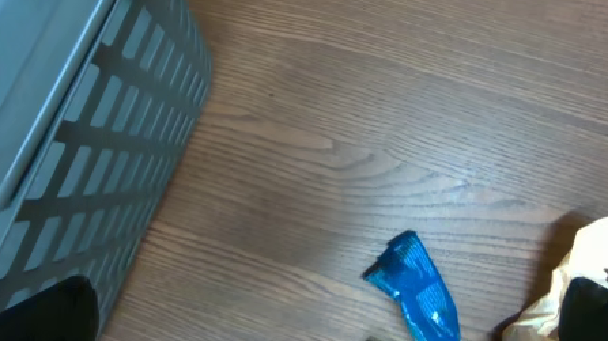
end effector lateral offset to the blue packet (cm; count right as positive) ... 7
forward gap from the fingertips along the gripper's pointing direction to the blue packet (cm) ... 22
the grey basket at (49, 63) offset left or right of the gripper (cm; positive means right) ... -9
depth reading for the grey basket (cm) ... 14
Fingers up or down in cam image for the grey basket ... up
